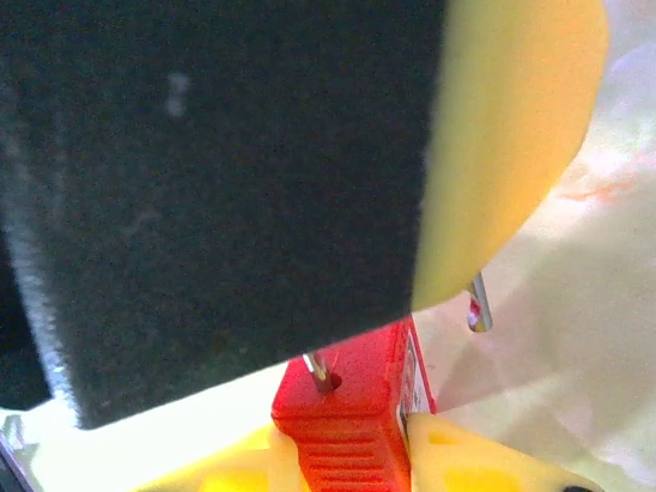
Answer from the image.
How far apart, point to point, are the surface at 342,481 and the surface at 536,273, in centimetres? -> 6.3 cm
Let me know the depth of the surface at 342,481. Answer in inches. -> 3.3 in
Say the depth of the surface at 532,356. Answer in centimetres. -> 10.5 cm
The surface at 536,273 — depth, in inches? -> 4.2 in
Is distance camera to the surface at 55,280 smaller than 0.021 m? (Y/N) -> N
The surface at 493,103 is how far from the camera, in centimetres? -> 3.8 cm
